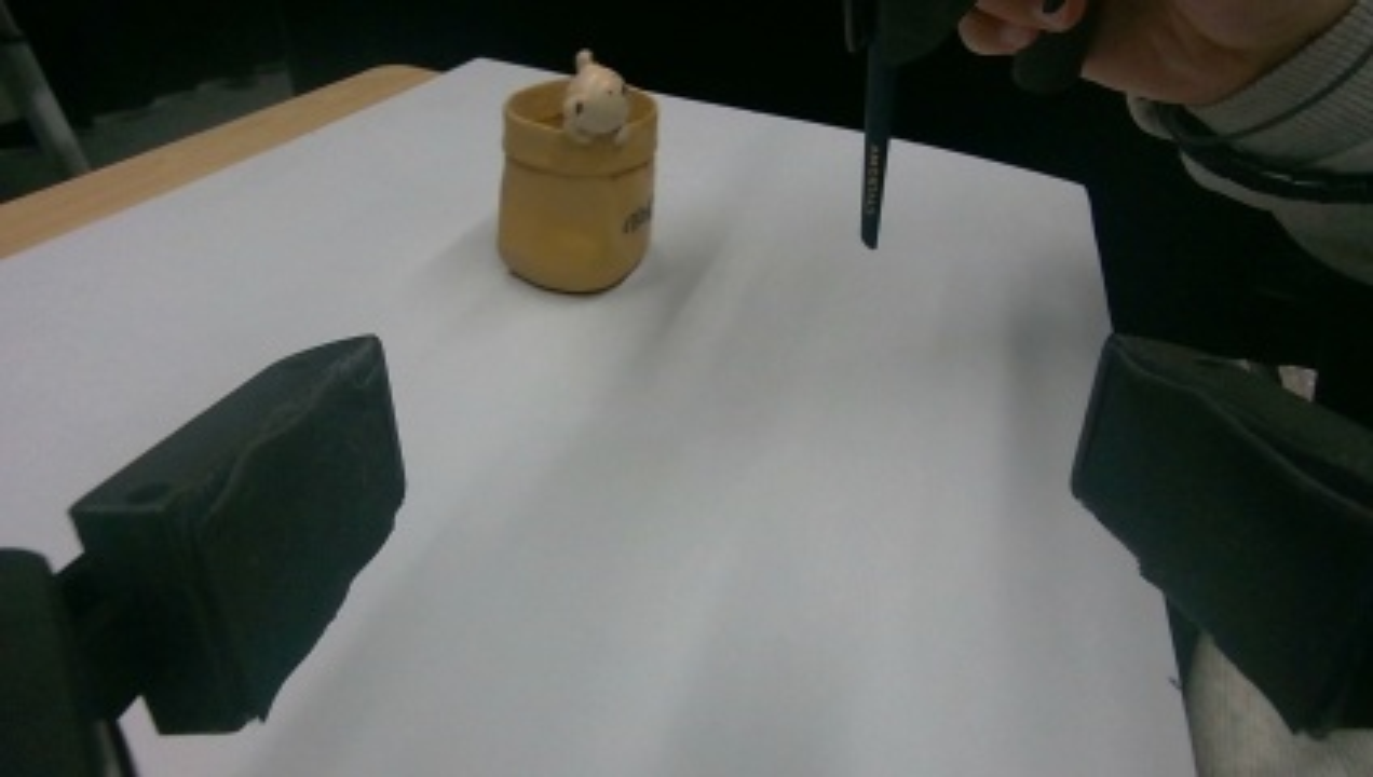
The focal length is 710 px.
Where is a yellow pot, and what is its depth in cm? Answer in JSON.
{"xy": [578, 195], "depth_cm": 31.3}
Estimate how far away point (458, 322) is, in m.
0.320
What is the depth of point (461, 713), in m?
0.186
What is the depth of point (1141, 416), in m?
0.077
